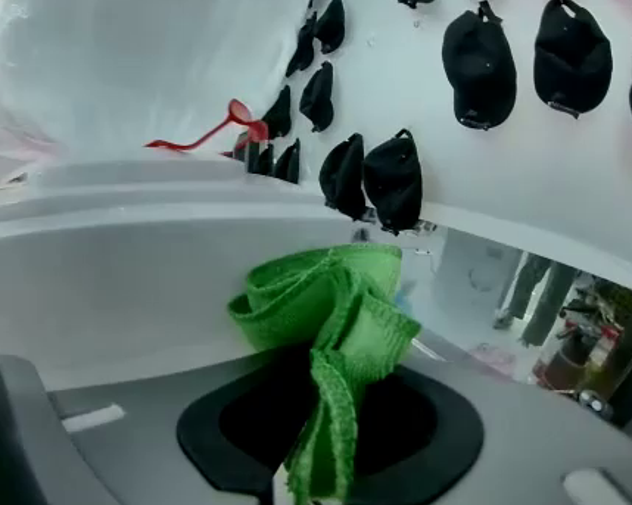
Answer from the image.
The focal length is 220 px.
which one is more distant point 288,265 or point 343,158
Tell me briefly. Answer: Point 343,158, by depth.
which one is more distant point 408,178 or point 402,299
Tell me briefly. Answer: Point 402,299, by depth.
which one is more distant point 376,111 or point 280,80
Tell me briefly. Answer: Point 280,80, by depth.
If I drew a straight line from point 288,265 to point 376,111, how long would it be? Answer in a sentence. Answer: It comes to 63.7 centimetres.
